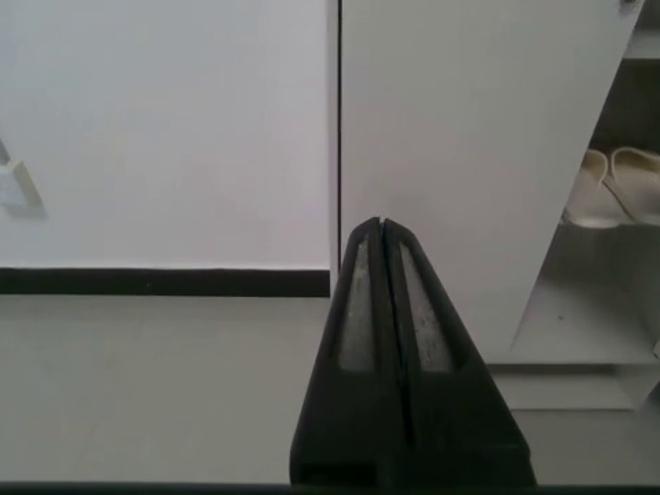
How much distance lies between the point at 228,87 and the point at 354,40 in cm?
31.1

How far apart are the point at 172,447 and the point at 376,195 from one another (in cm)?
45.0

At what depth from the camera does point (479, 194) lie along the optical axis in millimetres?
397

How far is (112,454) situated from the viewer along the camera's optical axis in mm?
598

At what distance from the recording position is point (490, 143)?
366 mm

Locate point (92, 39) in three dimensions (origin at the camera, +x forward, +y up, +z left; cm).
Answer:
(55.2, 25.1, 28.5)

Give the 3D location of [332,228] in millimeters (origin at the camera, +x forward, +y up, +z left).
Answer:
(414, 17, -2)

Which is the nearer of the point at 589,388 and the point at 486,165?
the point at 486,165

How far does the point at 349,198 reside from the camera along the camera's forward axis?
1.295ft

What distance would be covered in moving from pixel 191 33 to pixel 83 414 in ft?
1.754

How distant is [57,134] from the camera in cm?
63.1

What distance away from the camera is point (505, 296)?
48.1cm

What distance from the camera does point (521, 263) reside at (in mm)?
451

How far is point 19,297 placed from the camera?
0.814 m

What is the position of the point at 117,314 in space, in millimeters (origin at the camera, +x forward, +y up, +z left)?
(778, -114, 362)

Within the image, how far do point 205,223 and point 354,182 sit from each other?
1.301 ft

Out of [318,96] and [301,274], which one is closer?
[318,96]

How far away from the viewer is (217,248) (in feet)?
2.451

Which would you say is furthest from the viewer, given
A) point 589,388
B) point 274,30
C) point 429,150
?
point 589,388

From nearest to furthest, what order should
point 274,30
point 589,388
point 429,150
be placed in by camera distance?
point 429,150, point 274,30, point 589,388

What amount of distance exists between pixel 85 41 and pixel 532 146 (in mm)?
525

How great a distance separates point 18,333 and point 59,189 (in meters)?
0.265

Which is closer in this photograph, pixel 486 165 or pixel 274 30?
pixel 486 165
